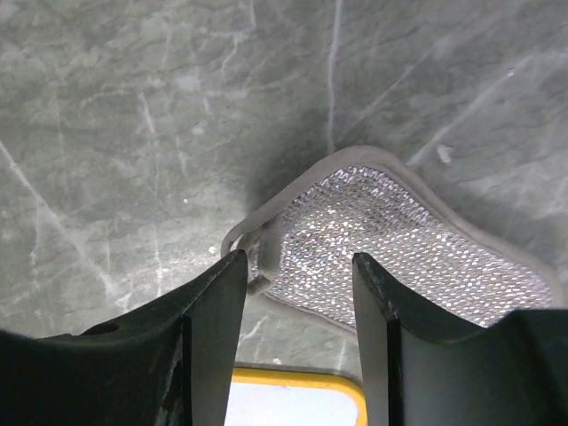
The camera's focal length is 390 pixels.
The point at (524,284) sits 17.9 centimetres from the camera.
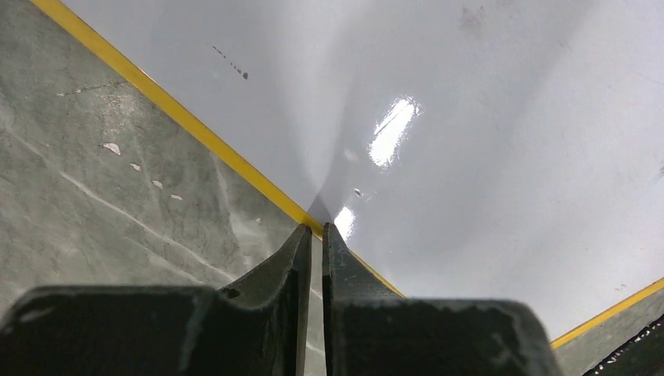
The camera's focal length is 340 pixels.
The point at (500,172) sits 15.0 centimetres from the camera.
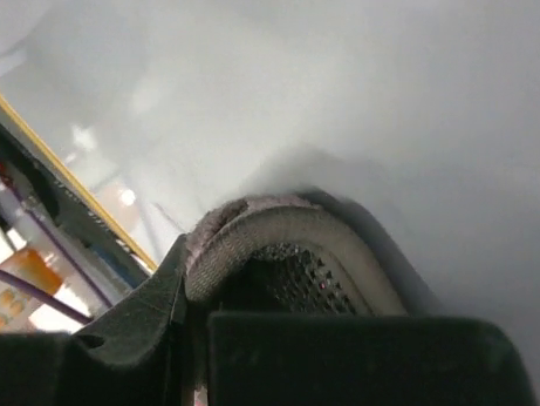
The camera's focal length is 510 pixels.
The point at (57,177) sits 30.8 centimetres from the camera.
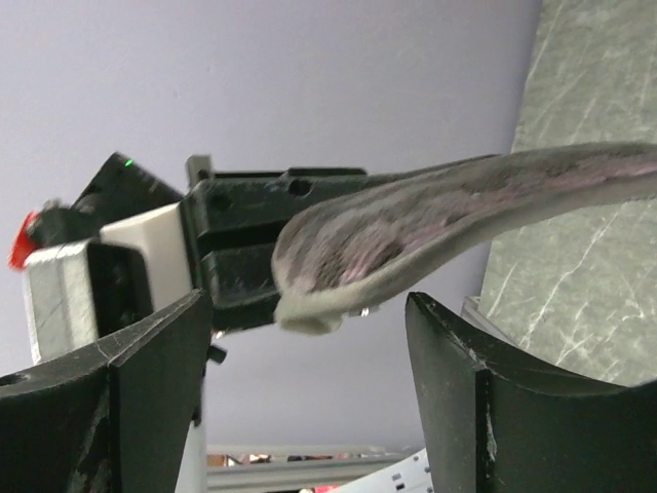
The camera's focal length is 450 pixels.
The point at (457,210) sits 11.4 centimetres from the camera.
